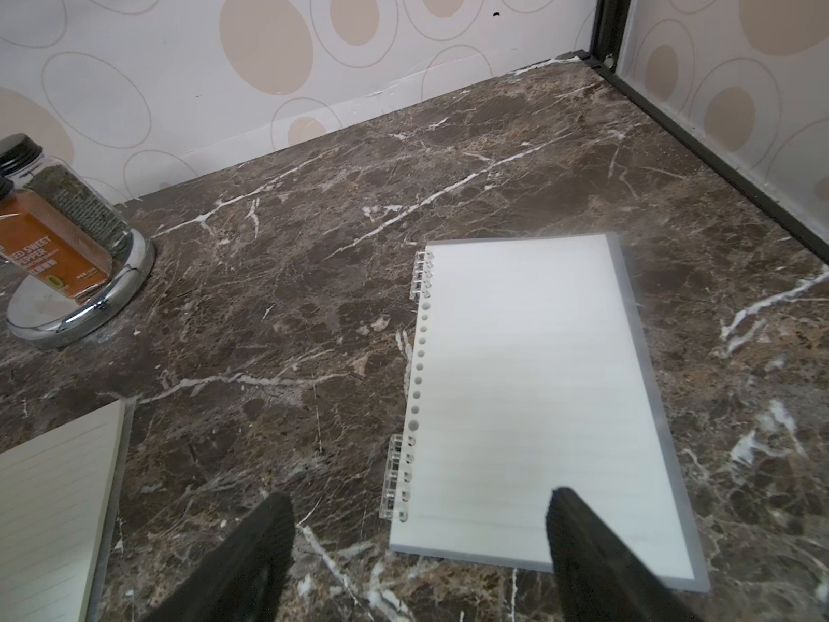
What is the projected distance from the fingertips to the small notebook at (x=16, y=512) along the approach direction?
approximately 9.8cm
Sideways adjustment for the small notebook at (x=16, y=512)?
left: 29.3cm
